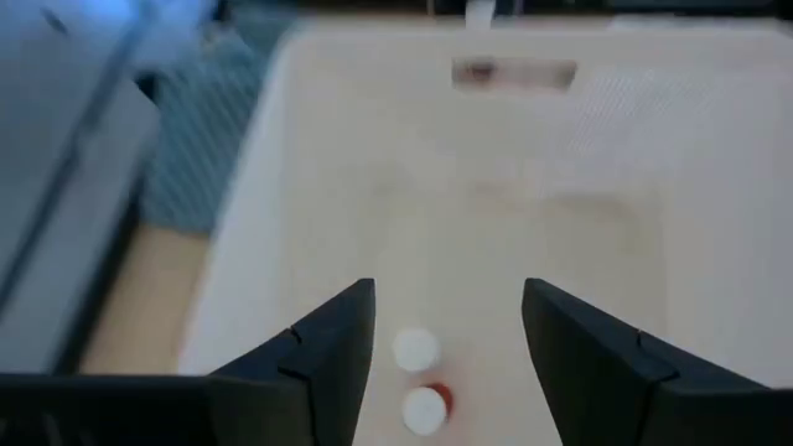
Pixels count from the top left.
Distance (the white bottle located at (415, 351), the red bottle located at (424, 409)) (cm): 4.9
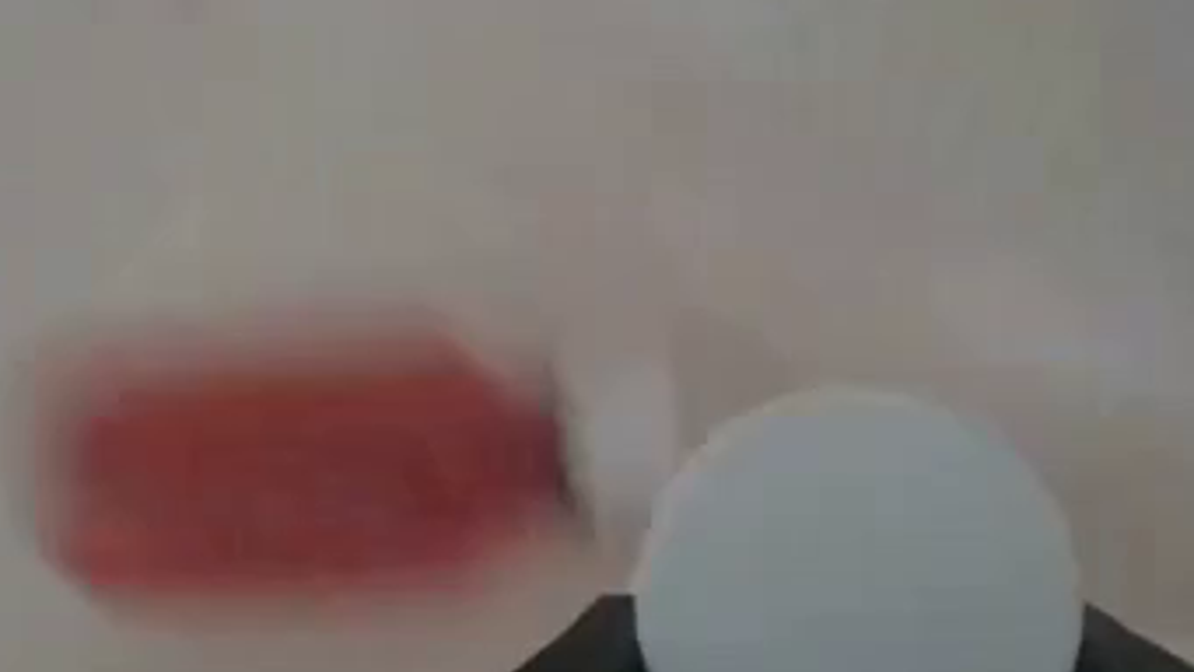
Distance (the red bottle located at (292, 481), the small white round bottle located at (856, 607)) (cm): 14.8
